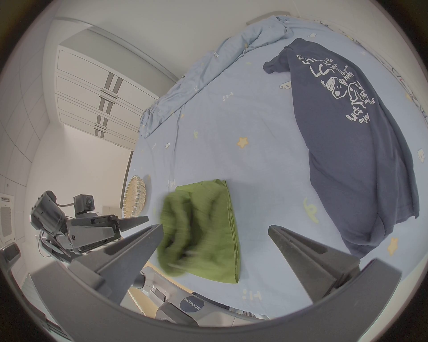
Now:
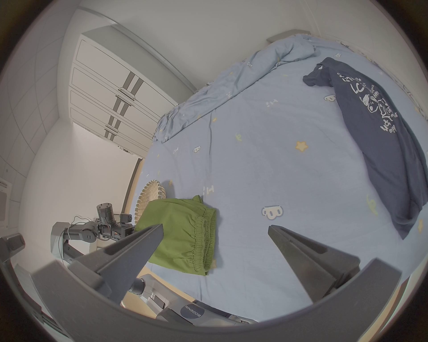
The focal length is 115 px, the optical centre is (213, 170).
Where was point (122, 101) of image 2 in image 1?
[106, 101]
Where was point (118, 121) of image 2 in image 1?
[105, 119]
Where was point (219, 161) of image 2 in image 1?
[180, 158]
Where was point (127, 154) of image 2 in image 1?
[119, 148]
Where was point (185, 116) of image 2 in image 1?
[161, 112]
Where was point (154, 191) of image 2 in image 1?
[136, 185]
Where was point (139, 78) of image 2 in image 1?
[118, 77]
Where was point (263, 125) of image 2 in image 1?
[215, 122]
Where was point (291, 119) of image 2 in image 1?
[240, 113]
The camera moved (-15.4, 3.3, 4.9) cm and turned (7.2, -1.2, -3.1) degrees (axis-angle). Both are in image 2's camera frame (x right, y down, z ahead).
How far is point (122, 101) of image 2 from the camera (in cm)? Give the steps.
Same point in image 1: (106, 101)
Lens distortion: too large to triangulate
Depth ≈ 106.9 cm
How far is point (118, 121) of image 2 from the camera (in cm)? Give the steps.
Same point in image 1: (105, 119)
Lens distortion: too large to triangulate
Depth ≈ 133.1 cm
